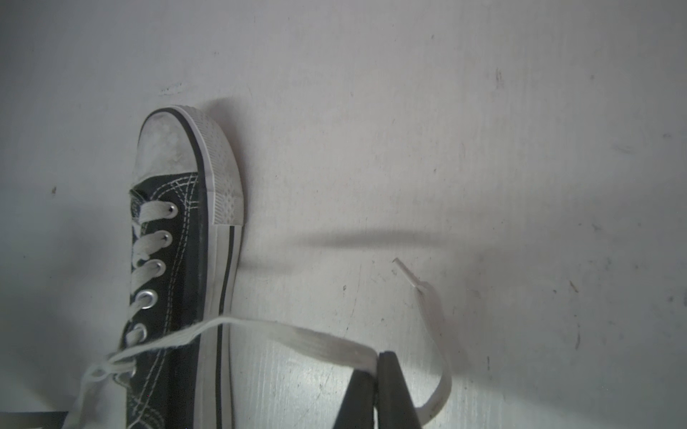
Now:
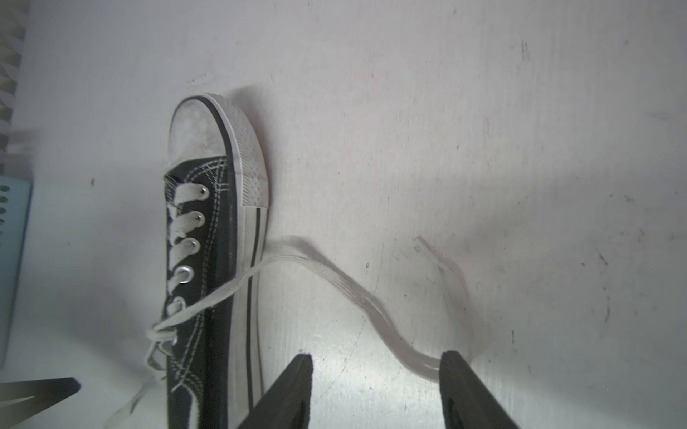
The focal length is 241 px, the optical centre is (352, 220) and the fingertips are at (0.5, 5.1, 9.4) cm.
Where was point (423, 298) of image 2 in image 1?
[400, 322]
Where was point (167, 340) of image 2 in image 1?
[124, 371]
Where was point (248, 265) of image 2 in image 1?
[219, 287]
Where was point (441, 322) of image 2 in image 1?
[418, 347]
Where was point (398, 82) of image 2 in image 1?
[377, 103]
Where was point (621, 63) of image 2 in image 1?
[588, 96]
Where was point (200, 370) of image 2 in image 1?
[161, 404]
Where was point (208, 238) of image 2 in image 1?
[175, 258]
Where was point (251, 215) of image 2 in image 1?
[223, 233]
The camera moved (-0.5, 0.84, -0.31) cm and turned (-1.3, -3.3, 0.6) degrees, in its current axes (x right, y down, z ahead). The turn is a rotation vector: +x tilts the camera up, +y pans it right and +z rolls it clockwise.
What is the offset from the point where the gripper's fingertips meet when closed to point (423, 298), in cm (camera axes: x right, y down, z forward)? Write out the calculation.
Match in image 1: (400, 322)
Lens distortion: small
With the camera's turn undone = (400, 322) rotated by (1.3, 3.3, -0.6) degrees = (415, 316)
Disparity in y = 316 - 298 = 18 px
Pixels from centre = 316 - 220 = 96 px
Depth = (focal length * move down - pixels from centre * move ahead) / disparity = (241 * 0.84 - 96 * (-0.31)) / 18 = (202.44 - (-29.76)) / 18 = 232.2 / 18 = 12.9 cm
Right of the camera ~ 3.8 cm
Down from the camera ~ 3.9 cm
From the fingertips = (right, down, depth) - fingertips = (3.8, 3.9, 12.9) - (0.5, 5.1, 9.4) = (3.3, -1.2, 3.5) cm
Is that point where the fingertips would close? no
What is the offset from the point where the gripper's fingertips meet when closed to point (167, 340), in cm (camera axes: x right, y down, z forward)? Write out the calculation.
Match in image 1: (124, 371)
Lens distortion: small, but non-square pixels can throw off triangulation
Depth ~ 14.8 cm
Right of the camera ~ -11.5 cm
Down from the camera ~ 6.9 cm
From the fingertips = (right, down, depth) - fingertips = (-11.5, 6.9, 14.8) - (0.5, 5.1, 9.4) = (-12.0, 1.8, 5.4) cm
Is that point where the fingertips would close? no
